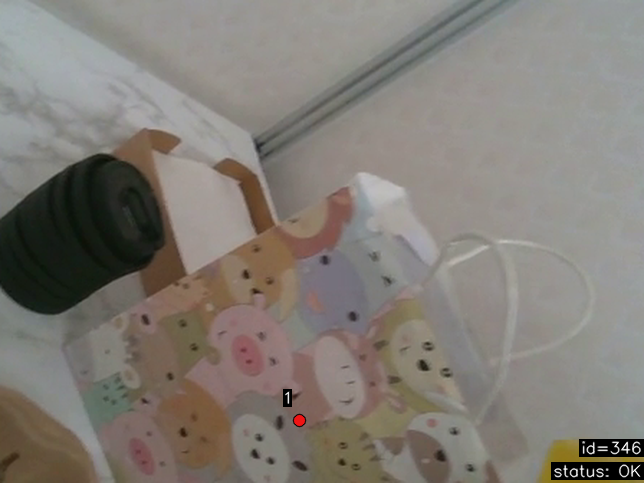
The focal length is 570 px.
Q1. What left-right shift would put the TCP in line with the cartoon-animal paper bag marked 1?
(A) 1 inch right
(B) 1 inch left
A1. A

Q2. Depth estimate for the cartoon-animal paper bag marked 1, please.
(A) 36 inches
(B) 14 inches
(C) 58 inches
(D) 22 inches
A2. B

